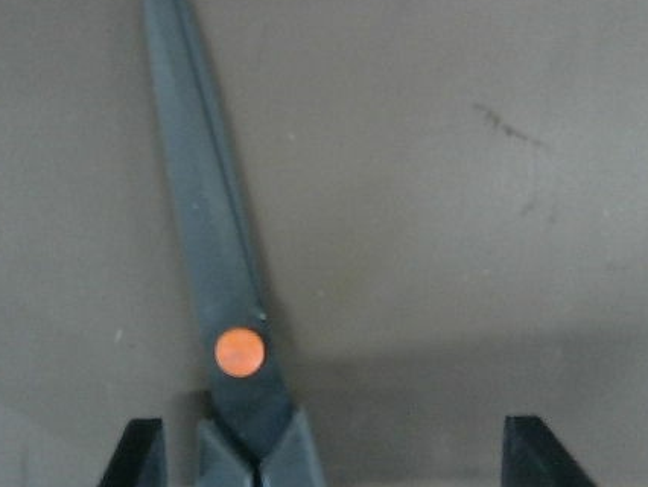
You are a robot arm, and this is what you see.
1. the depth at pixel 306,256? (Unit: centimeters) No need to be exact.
Around 15 cm
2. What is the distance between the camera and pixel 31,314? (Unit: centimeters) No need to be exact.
Around 14 cm
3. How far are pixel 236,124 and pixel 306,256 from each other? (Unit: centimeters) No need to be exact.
Around 3 cm
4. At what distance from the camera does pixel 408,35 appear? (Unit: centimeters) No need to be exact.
Around 14 cm
